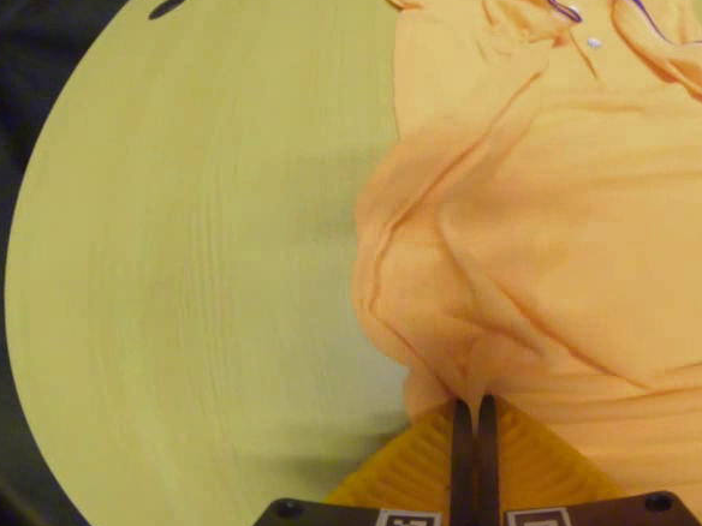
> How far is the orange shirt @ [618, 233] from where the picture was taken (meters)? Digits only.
0.148
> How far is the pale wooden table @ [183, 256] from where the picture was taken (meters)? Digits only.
0.211
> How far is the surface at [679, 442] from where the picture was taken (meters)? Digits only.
0.120
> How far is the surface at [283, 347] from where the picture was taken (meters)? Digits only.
0.180
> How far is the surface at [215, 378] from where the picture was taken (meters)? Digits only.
0.187
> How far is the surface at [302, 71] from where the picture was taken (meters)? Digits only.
0.229
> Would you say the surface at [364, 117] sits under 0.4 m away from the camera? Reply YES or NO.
YES
